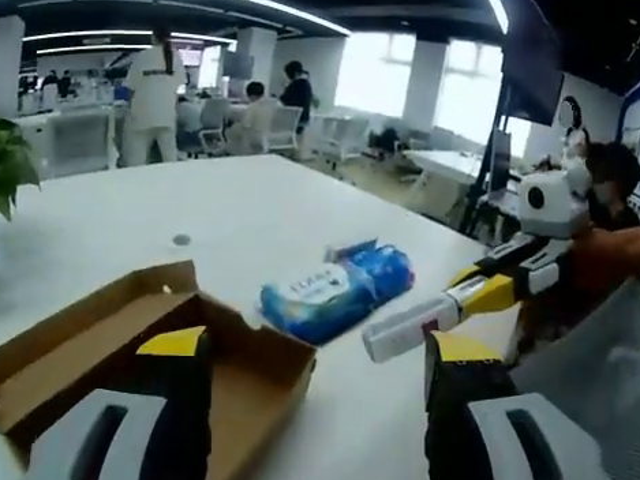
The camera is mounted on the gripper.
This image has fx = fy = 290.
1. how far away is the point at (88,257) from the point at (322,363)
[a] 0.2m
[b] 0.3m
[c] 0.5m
c
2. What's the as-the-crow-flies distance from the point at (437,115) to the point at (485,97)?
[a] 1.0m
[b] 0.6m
a
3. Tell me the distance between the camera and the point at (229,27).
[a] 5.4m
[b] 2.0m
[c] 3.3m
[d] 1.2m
a
